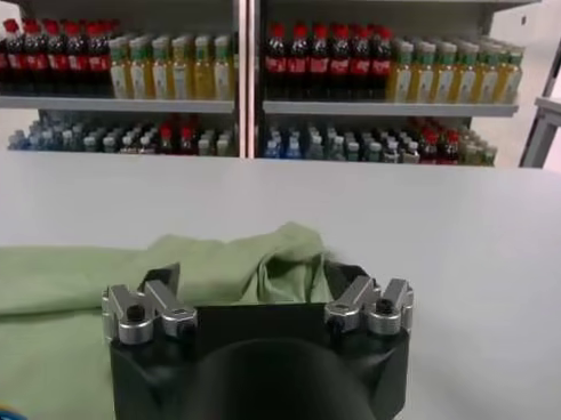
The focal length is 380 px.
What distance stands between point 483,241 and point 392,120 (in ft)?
4.33

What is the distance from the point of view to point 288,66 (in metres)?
1.30

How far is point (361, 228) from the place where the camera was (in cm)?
39.9

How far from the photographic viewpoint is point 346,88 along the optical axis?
4.429 feet

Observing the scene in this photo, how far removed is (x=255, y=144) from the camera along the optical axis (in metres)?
1.31

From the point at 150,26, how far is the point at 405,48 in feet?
3.24

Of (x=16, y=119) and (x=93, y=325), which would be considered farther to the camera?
(x=16, y=119)

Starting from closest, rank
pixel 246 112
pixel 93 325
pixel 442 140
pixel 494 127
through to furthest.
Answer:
pixel 93 325 → pixel 246 112 → pixel 442 140 → pixel 494 127

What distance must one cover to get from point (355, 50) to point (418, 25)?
0.44 m

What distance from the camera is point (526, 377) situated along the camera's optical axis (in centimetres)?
23.8

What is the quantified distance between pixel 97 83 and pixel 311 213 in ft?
4.01

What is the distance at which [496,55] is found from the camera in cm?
130.0

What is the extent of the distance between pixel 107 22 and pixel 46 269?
1.37 m

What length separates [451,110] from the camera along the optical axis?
1.34 meters

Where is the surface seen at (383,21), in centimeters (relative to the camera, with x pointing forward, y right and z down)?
(152.6, 40.5, -74.9)

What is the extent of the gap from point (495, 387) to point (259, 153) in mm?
1195

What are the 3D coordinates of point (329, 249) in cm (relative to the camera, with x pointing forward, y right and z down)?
(36.1, 4.6, 3.7)

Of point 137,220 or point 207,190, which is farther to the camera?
point 207,190

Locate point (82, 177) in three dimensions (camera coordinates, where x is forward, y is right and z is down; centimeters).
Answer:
(49.2, -26.5, -4.3)

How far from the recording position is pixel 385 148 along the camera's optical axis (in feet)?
4.69

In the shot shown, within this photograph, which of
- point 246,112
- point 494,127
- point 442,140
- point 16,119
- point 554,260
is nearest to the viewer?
point 554,260

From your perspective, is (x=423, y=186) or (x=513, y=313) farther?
(x=423, y=186)

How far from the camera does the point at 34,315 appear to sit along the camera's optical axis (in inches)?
10.47
